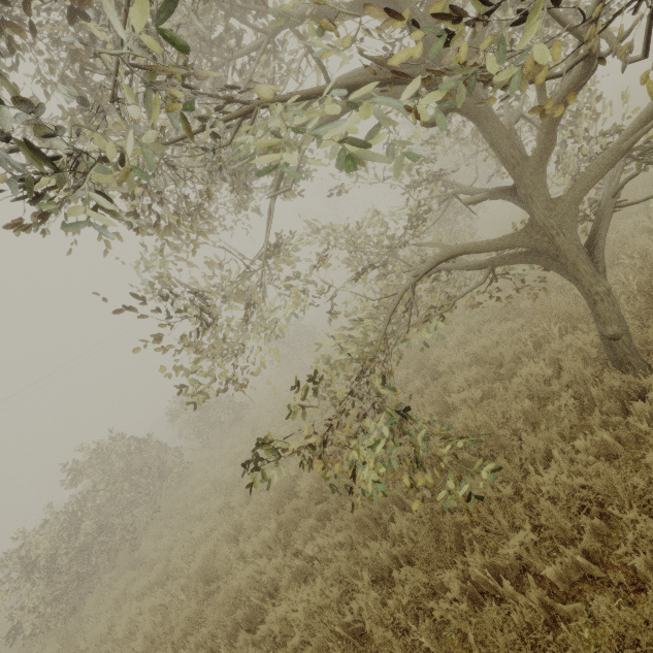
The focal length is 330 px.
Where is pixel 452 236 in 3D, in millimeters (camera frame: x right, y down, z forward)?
(4488, -3197, 11772)

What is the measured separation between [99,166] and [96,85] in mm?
3342

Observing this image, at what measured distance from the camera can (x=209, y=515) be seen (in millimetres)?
8517

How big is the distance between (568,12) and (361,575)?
7776mm

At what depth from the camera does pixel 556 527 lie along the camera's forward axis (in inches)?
129

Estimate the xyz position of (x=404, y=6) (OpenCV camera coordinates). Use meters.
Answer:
(0.78, -3.18, 3.28)

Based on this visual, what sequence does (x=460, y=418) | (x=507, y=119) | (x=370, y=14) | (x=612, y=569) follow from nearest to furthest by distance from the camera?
(x=370, y=14) → (x=612, y=569) → (x=507, y=119) → (x=460, y=418)

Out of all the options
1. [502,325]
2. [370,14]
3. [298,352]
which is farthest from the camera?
[298,352]

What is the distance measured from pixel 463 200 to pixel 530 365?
106 inches

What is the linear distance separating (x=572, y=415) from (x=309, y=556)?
4.39 meters

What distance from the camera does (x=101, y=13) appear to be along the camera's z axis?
3.19m

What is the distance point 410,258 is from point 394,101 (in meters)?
4.40

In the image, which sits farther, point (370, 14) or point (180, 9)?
point (180, 9)

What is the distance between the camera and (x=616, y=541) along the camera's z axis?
10.00ft

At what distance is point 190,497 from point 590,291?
40.2 feet

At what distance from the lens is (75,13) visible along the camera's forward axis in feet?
7.41

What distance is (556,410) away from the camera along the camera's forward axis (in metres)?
4.40

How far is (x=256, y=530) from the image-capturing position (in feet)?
22.4

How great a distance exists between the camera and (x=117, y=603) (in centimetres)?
792

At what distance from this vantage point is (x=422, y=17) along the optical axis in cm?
332

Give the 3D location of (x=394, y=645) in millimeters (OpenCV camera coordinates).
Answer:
(644, 3021, 3129)

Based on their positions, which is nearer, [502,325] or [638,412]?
[638,412]

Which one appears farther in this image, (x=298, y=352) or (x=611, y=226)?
(x=298, y=352)
